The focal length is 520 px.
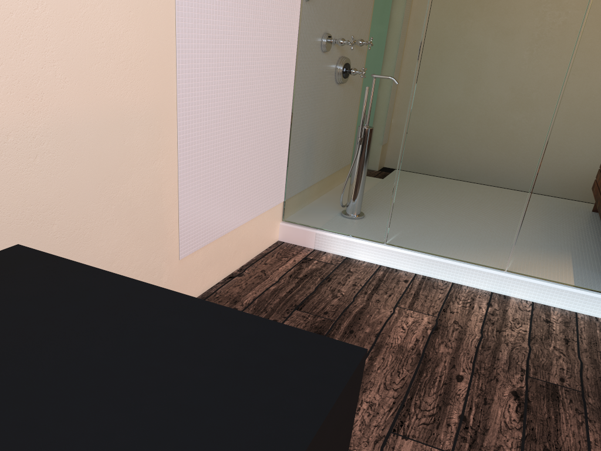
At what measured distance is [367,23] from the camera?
266 centimetres

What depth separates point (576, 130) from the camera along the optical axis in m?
2.43

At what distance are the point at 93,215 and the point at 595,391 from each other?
205 cm

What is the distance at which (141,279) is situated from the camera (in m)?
2.10

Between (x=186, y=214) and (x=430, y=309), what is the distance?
4.25 ft

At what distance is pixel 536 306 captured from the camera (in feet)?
9.03

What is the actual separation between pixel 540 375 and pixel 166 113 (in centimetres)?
186

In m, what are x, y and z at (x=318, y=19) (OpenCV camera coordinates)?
(0.10, -1.20, 2.75)

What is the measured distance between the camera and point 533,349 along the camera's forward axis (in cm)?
237

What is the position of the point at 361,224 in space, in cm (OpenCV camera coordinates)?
(36, -13, 306)

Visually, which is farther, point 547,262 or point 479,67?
point 547,262

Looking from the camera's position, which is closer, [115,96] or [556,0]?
[115,96]

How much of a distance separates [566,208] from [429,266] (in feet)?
2.49

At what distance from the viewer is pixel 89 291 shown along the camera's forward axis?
3.18ft

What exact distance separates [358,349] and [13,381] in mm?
516

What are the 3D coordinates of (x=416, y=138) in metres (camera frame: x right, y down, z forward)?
(0.61, -0.57, 2.75)

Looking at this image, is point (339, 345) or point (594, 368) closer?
point (339, 345)

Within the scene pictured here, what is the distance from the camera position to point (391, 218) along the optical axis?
9.75 feet

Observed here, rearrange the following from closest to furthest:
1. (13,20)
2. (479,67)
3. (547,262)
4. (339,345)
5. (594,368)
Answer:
(339,345) → (13,20) → (594,368) → (479,67) → (547,262)

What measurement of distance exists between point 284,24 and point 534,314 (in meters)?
1.96

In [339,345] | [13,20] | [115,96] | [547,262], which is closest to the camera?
[339,345]

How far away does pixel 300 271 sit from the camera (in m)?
2.92

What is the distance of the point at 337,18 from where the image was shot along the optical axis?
2710 mm
